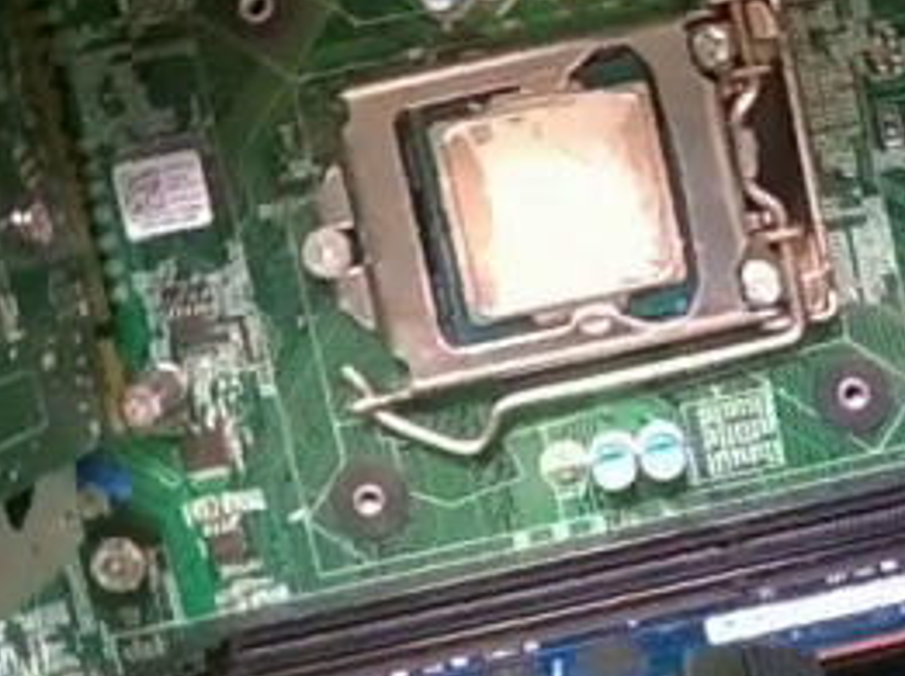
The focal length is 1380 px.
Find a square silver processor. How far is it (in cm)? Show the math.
Position in the image: (556, 182)
Opposite edges: (448, 226), (665, 180)
Size in the image = √((665 − 448)² + (226 − 180)²) = 222 px
Physical size ≈ 3.2 cm
Depth = focal length × physical size ÷ size in the image = 1380 × 3.2 ÷ 222 = 19.9 cm
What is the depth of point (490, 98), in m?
0.200
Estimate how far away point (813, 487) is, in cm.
21.0
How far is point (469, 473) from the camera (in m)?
0.208
